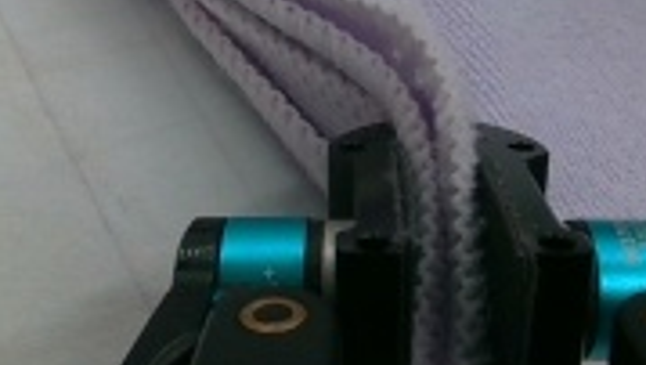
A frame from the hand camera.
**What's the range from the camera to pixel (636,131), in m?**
0.134

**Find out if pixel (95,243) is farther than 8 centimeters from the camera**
Yes.

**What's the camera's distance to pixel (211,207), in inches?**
4.5

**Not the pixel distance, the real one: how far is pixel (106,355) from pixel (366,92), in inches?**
1.9

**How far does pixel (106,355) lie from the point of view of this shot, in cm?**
10.0

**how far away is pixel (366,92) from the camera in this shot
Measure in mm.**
107

